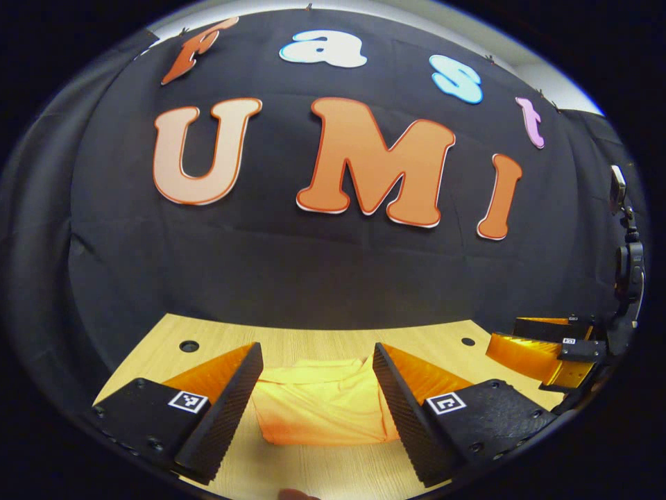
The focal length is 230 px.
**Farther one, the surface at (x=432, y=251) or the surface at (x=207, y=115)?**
the surface at (x=432, y=251)

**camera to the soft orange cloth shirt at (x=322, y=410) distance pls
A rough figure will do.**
about 33 cm

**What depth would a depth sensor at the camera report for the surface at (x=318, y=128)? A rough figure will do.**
about 44 cm

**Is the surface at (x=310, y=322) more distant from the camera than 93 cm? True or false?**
false

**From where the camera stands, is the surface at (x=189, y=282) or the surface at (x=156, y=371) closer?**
the surface at (x=156, y=371)

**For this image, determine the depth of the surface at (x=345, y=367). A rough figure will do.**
about 47 cm

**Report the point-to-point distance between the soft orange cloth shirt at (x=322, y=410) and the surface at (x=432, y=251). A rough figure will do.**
about 53 cm

